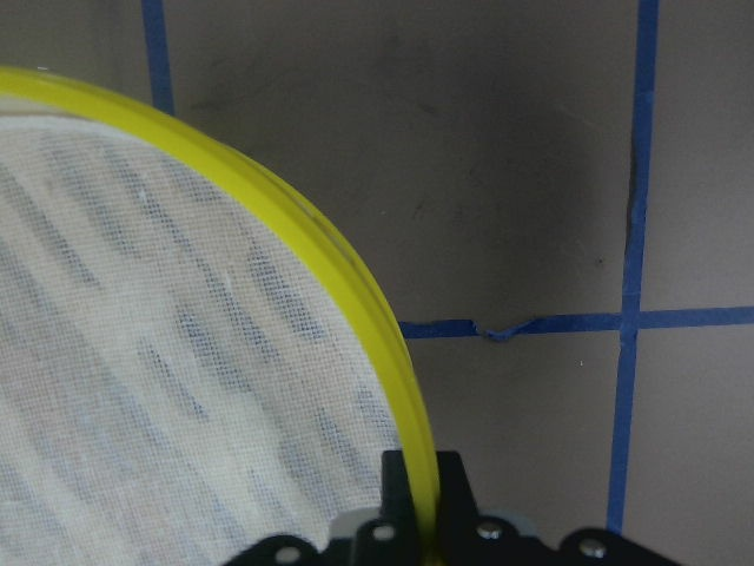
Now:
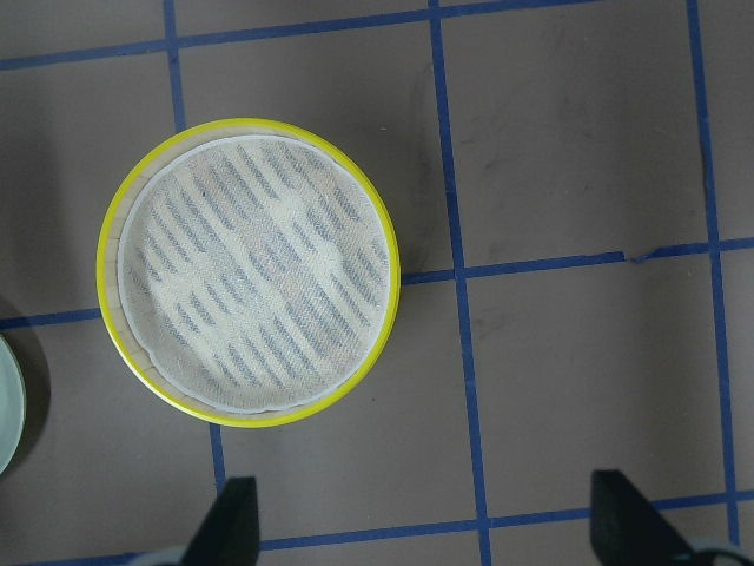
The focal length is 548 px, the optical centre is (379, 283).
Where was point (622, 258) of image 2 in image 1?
[472, 331]
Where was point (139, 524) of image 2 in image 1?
out of view
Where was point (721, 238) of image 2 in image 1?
[643, 308]
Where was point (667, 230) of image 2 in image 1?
[553, 289]
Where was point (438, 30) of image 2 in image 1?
out of view
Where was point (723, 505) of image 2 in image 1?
out of view
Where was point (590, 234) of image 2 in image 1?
[421, 287]
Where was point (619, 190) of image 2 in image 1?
[477, 214]
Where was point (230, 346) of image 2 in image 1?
out of view
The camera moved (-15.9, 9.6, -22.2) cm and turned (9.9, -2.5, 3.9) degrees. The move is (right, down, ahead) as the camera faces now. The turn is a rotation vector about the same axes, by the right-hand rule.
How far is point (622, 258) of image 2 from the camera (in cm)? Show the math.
Same point in image 1: (472, 331)
Lens distortion: small
Corrected for the turn = (472, 331) rotated by (-9.9, 2.5, -3.9) degrees = (507, 422)
Parallax in y = 422 - 258 = 164 px
Pixels from centre = 422 - 283 = 139 px
Depth = (focal length × move down - pixels from centre × move ahead) / parallax = (548 × 9.6 - 139 × (-22.2)) / 164 = (5260.8 - (-3085.8)) / 164 = 8346.6 / 164 = 50.9 cm
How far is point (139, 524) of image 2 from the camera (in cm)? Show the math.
Same point in image 1: out of view, so can't triangulate
Depth by eye ≈ 52.5 cm
